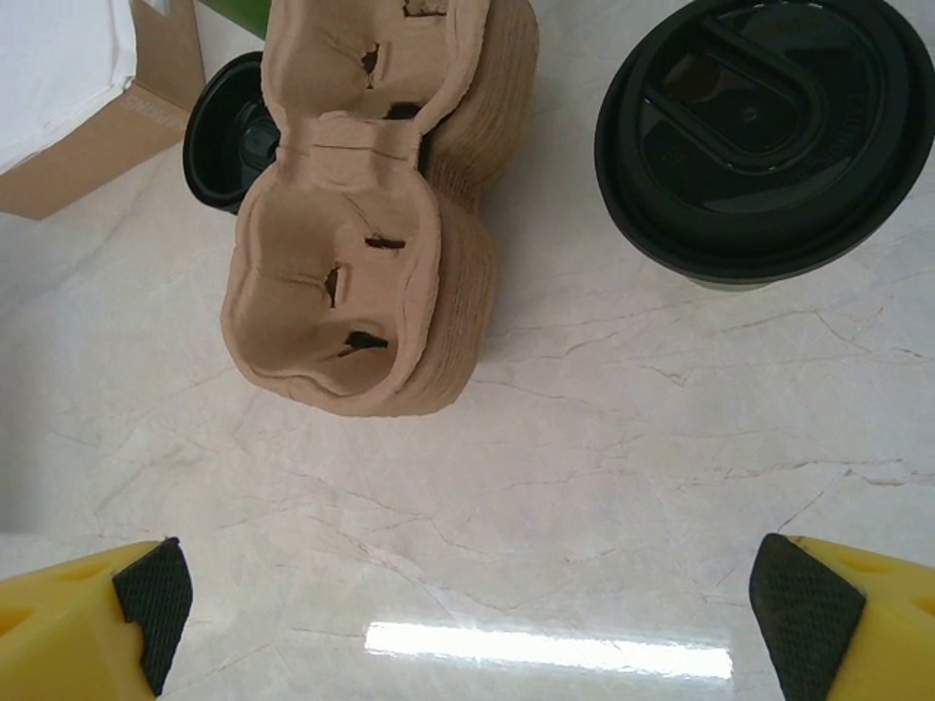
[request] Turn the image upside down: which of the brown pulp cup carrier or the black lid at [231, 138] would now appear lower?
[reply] the black lid
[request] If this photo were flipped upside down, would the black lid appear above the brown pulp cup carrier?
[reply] no
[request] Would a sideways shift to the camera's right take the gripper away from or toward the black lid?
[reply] away from
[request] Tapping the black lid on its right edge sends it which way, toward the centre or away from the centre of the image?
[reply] away from the centre
